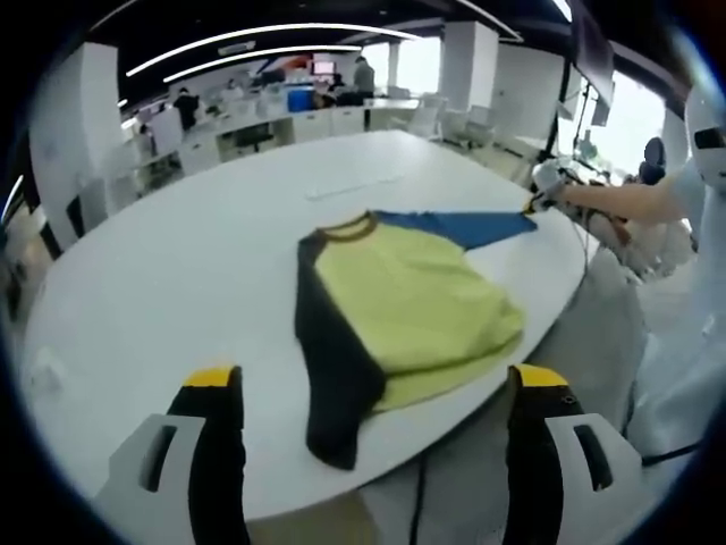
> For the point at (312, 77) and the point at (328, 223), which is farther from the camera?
The point at (312, 77)
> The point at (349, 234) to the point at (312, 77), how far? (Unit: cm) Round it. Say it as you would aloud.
Five hundred fifty-seven centimetres
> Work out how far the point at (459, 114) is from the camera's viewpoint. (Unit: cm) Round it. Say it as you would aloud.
Two hundred ninety-nine centimetres
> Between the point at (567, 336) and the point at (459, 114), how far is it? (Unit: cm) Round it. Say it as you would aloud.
Three hundred seventy-seven centimetres
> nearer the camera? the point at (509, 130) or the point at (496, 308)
The point at (496, 308)
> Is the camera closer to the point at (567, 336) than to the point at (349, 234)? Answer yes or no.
Yes
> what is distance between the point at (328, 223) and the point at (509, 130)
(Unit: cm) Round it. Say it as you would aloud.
Five hundred four centimetres
